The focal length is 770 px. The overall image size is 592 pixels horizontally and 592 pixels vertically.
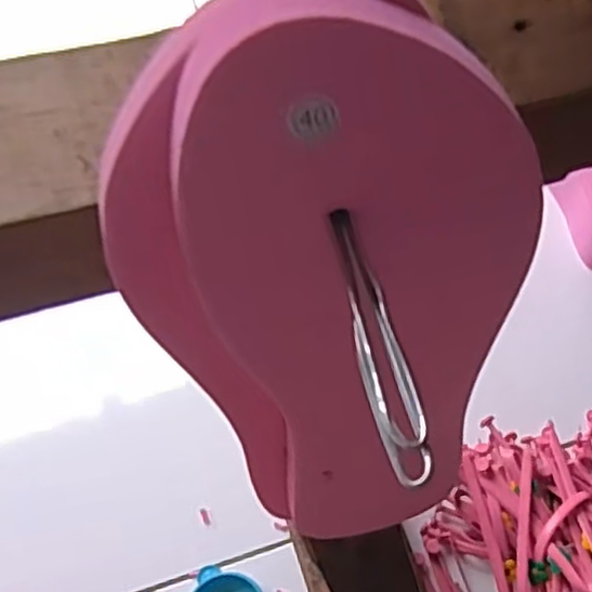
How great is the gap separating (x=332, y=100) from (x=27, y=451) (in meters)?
0.73

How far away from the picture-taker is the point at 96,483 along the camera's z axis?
0.84m

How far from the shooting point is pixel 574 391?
2.496 ft

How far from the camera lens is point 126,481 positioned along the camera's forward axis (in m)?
0.84

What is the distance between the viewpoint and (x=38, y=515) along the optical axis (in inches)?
31.86

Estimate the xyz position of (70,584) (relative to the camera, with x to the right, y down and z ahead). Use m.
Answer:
(-0.225, 0.298, 0.802)

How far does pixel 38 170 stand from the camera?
21.9cm

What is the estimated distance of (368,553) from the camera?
0.50 m

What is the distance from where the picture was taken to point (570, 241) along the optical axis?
830 millimetres

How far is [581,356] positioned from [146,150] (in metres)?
0.68

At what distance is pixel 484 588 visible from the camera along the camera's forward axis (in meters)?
0.66

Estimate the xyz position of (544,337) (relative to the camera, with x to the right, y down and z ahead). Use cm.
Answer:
(26.5, 4.4, 78.7)

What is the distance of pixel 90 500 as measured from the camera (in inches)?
32.73

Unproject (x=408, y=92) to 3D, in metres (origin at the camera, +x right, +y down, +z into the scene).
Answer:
(0.026, -0.044, 0.176)
